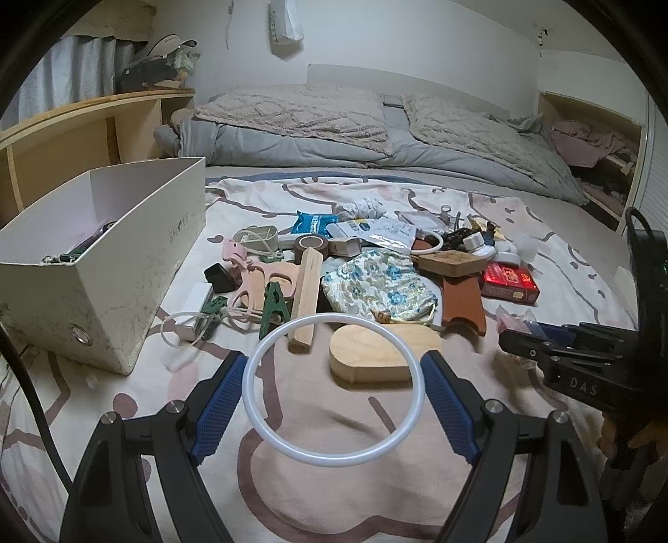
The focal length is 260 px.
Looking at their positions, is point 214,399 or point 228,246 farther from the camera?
point 228,246

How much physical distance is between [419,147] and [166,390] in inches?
37.12

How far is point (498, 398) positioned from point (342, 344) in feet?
0.463

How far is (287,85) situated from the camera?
2.726ft

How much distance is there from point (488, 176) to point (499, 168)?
0.243 feet

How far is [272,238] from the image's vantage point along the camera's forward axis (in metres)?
0.315

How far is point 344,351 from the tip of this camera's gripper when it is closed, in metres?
0.056

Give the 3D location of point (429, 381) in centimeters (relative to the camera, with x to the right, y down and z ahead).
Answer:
(4.4, 4.2, 10.3)

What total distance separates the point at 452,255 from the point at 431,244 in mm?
49

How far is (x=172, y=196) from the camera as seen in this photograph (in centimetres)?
22.8

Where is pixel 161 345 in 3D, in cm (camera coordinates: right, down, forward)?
(-15.3, 5.3, 19.1)

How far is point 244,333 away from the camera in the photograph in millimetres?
214

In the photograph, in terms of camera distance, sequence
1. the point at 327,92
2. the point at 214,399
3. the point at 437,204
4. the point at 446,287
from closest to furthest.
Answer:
the point at 214,399, the point at 446,287, the point at 437,204, the point at 327,92

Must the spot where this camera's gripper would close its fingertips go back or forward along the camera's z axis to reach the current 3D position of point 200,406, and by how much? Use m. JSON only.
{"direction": "back", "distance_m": 0.056}

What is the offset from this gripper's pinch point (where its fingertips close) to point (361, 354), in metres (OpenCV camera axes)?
(0.022, 0.015, 0.051)

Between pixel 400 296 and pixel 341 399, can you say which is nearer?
pixel 341 399

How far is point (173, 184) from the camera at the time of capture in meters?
0.226

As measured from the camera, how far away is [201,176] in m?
0.317

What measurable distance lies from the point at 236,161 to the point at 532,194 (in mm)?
1144

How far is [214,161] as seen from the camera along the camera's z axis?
2.259 feet

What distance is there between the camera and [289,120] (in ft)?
2.293

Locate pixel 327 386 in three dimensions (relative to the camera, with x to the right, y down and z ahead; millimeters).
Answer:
(-3, 74, 181)

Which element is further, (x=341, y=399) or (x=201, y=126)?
(x=201, y=126)

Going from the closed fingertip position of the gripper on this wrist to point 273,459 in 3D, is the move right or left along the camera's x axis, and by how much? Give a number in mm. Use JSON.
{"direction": "left", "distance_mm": 36}

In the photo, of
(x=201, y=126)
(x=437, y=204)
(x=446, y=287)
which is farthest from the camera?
(x=201, y=126)

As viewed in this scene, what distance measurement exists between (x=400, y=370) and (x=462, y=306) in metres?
0.099

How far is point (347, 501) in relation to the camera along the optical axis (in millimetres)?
113
